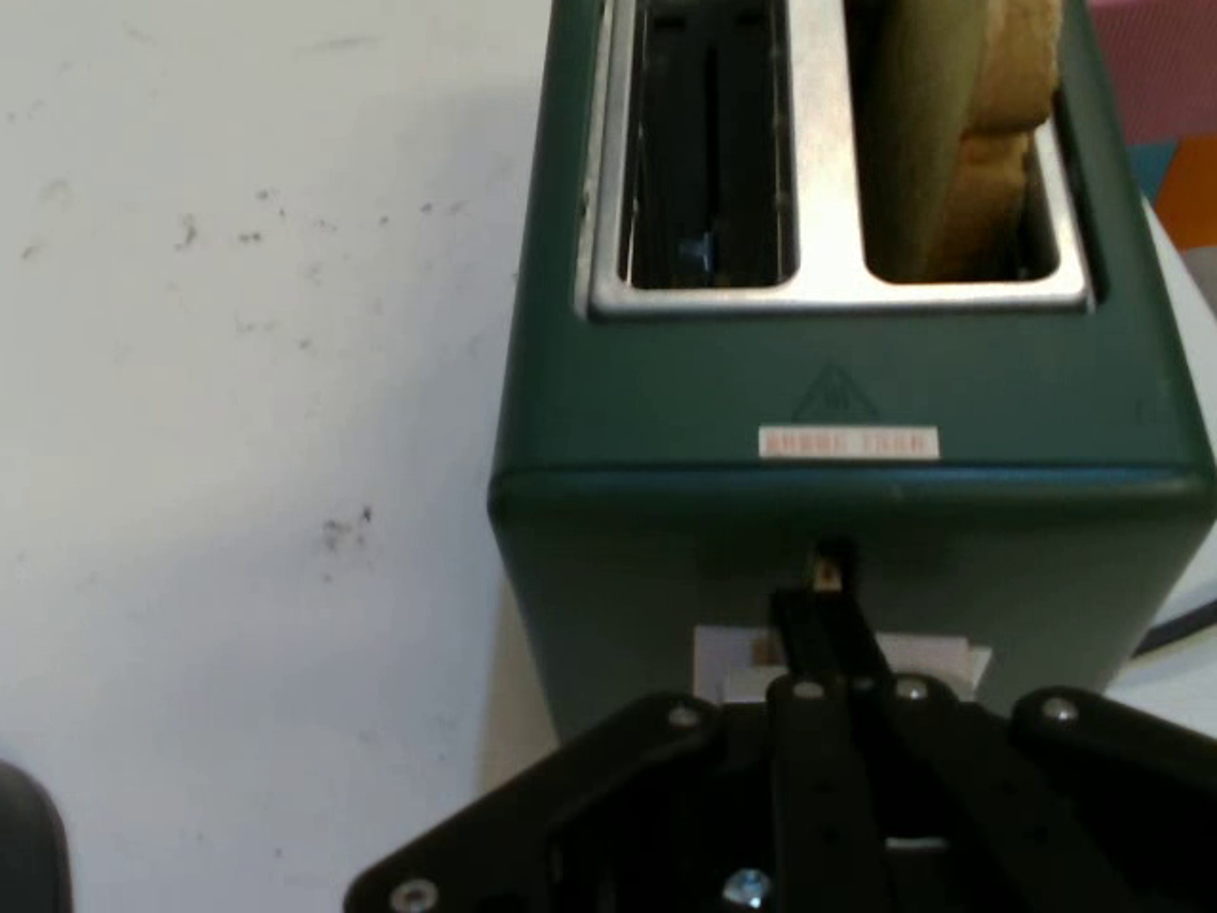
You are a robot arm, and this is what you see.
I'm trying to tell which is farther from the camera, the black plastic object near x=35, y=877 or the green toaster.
the black plastic object
